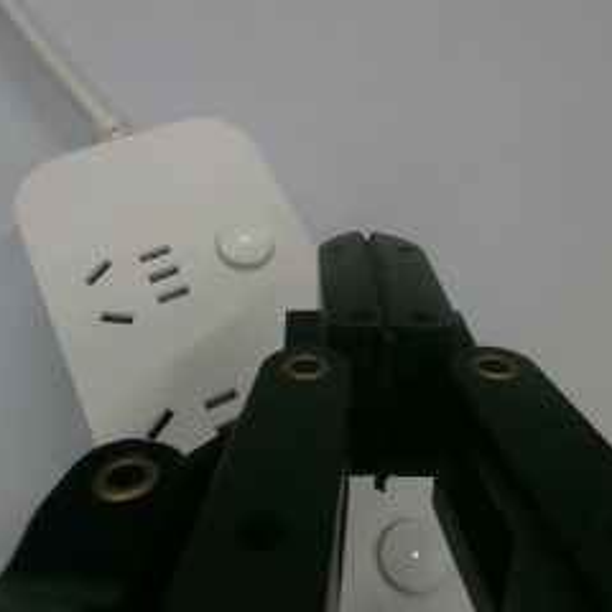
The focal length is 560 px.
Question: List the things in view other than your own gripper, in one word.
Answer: Powerstrip

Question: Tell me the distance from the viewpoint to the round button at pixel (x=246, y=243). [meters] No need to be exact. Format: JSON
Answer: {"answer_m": 0.15}

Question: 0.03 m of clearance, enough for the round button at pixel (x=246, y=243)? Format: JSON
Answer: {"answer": true}

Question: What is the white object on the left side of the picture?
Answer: A power strip

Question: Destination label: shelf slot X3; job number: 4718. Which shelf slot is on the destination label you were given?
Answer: The destination label says shelf slot X3.

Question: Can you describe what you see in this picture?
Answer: A black gripper with closed jaws is over a white power strip with round buttons and a cord, lying on a plain pale surface.

